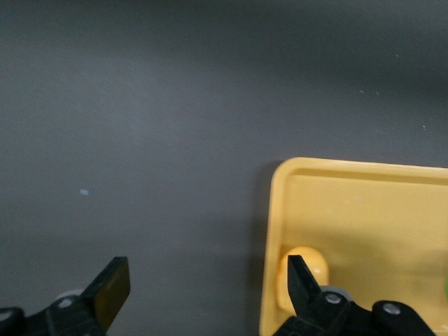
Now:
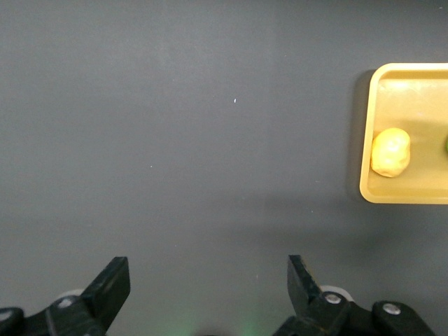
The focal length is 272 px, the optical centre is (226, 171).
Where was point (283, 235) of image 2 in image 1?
out of view
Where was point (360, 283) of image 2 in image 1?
out of view
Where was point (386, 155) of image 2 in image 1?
hidden
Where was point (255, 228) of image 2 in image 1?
out of view
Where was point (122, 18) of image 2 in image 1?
out of view
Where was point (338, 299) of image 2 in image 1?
on the gripper
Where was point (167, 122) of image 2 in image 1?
out of view
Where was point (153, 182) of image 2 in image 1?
out of view
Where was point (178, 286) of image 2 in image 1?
out of view
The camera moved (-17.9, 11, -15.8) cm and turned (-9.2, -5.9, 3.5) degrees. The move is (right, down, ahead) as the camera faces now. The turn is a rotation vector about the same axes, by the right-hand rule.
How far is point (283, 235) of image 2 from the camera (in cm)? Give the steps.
Match in image 1: out of view, so can't triangulate
Depth by eye ≈ 58.3 cm
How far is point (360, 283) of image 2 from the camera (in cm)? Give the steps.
Match in image 1: out of view, so can't triangulate
Depth by eye ≈ 59.7 cm
